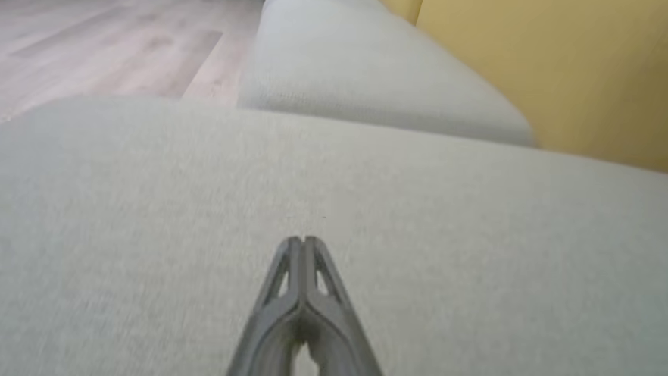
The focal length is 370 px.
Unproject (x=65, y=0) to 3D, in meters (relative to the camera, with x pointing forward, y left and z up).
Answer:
(2.303, 1.749, 1.233)

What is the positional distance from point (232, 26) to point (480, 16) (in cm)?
184.3

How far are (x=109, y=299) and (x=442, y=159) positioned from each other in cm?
33.3

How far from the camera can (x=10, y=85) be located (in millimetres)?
1182

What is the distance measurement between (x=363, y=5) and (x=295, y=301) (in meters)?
1.659

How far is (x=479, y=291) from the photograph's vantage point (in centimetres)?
24.8

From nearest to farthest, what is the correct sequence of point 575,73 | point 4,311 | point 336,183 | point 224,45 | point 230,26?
point 4,311
point 336,183
point 575,73
point 224,45
point 230,26

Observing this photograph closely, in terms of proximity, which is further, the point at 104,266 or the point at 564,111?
the point at 564,111

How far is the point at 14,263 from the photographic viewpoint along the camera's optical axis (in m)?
0.196

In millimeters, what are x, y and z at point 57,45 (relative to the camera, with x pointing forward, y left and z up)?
(1583, 1244, 650)

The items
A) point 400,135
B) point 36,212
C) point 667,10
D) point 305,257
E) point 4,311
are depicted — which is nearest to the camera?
point 305,257

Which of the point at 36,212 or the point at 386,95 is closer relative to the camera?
the point at 36,212

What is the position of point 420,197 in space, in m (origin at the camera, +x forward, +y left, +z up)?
(0.327, -0.074, -0.009)

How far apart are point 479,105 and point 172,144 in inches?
23.14

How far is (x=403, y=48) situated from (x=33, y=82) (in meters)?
1.272

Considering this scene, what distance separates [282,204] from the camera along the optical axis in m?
0.284

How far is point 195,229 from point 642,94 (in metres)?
0.730

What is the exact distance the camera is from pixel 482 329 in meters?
0.224

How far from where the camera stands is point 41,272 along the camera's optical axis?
0.194m

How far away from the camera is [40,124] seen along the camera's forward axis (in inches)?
13.26

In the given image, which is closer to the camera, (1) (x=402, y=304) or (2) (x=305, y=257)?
(2) (x=305, y=257)

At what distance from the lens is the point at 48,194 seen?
0.816 feet

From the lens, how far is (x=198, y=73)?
5.293ft
